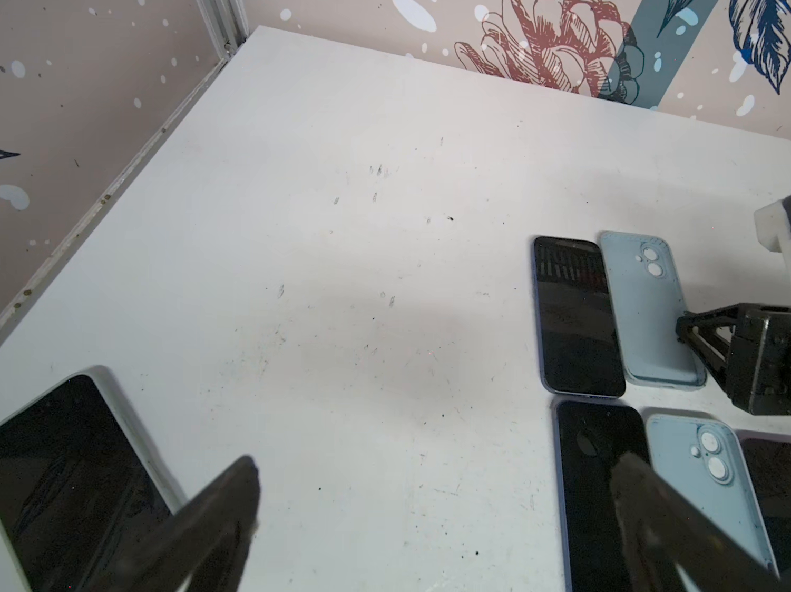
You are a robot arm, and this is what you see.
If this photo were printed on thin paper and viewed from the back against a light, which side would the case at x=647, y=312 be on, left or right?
Left

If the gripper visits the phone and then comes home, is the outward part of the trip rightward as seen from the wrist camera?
Yes

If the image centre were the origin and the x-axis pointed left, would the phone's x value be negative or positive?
Negative

